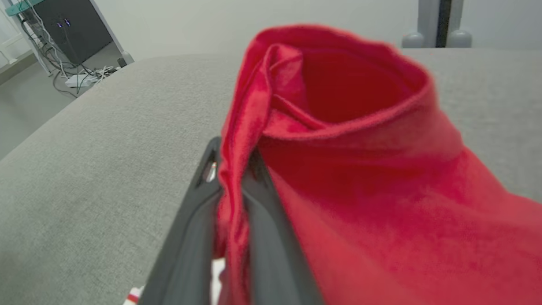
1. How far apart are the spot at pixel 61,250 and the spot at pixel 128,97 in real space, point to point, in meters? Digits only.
0.266
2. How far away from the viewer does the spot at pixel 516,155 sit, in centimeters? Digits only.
20.2
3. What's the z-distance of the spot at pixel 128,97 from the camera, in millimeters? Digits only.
427
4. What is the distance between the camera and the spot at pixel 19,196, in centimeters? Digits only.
30.1
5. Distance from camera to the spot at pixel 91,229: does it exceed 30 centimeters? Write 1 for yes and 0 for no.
0
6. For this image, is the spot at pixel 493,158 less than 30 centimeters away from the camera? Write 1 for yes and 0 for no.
1
